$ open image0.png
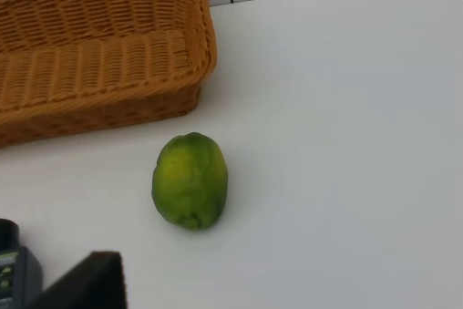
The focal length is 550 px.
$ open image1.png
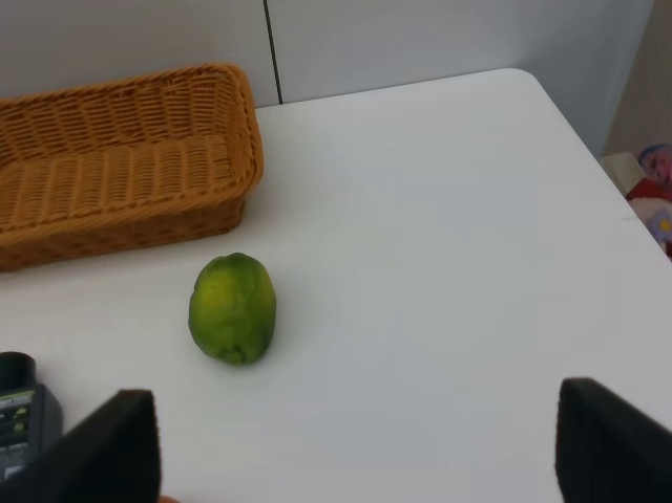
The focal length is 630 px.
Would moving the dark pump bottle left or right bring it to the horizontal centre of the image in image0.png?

right

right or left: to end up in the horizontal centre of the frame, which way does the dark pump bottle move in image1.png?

right

